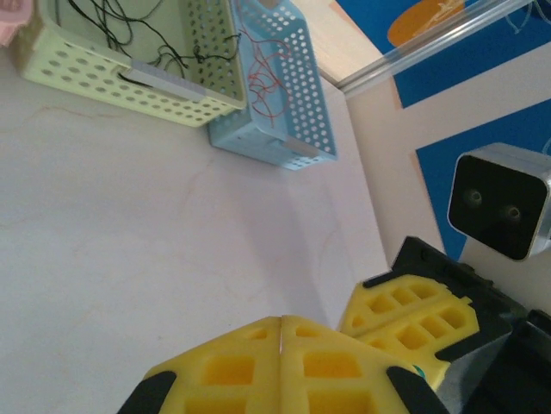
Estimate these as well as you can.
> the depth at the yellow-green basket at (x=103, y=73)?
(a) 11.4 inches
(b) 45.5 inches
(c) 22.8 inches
(a) 11.4 inches
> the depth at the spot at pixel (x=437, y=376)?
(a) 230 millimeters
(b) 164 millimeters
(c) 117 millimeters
(c) 117 millimeters
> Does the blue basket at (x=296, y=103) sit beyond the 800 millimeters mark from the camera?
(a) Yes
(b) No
(b) No
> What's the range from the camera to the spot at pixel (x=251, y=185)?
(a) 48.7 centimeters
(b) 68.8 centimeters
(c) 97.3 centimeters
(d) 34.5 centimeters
(a) 48.7 centimeters
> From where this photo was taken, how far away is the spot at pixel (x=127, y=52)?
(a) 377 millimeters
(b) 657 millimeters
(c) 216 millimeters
(a) 377 millimeters
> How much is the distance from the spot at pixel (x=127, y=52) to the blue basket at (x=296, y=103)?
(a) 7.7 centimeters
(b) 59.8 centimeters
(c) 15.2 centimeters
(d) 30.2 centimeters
(d) 30.2 centimeters
